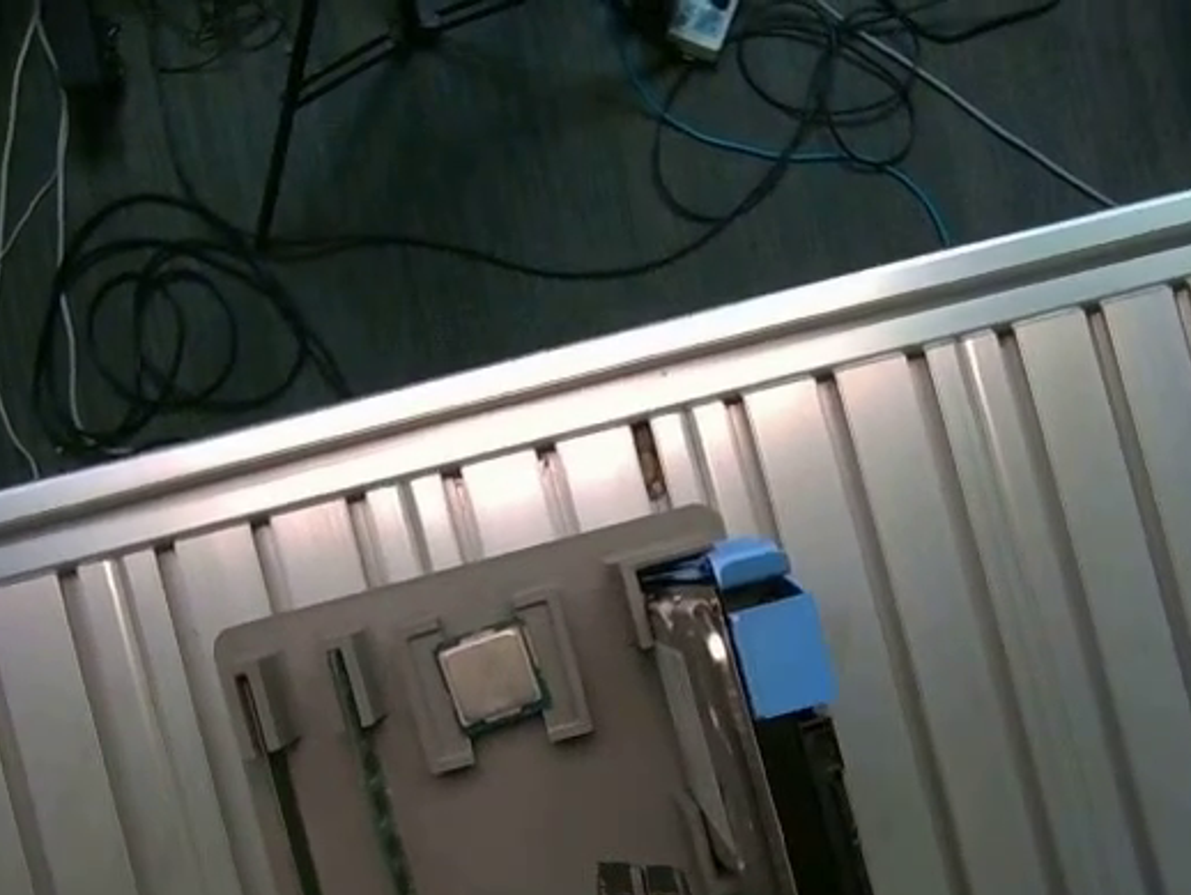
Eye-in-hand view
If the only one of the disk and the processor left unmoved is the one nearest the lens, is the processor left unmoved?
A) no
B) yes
A
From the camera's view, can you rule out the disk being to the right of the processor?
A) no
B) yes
A
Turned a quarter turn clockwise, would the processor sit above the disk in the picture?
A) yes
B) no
A
